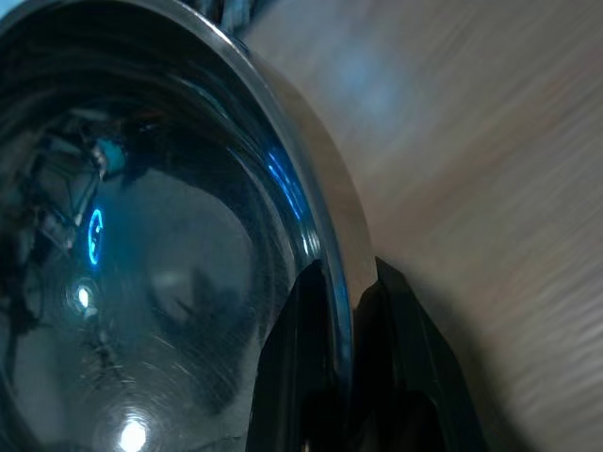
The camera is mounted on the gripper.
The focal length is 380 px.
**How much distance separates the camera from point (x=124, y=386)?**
In this image, the depth of point (x=124, y=386) is roughly 14.1 cm.

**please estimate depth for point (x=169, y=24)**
Relative to the camera, point (x=169, y=24) sits at a depth of 9.1 cm.

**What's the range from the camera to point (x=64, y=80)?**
Seen from the camera, point (x=64, y=80) lies at a depth of 13.8 cm.

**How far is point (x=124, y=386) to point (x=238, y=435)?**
The distance of point (x=124, y=386) from point (x=238, y=435) is about 5.1 cm.

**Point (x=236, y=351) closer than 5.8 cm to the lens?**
no

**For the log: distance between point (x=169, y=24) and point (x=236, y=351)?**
Measured in 3D, the distance from point (x=169, y=24) to point (x=236, y=351) is 9.4 cm.

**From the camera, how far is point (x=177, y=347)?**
The camera is separated from point (x=177, y=347) by 13.2 cm.

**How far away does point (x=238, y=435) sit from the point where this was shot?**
The distance from the camera to point (x=238, y=435) is 11.8 cm.

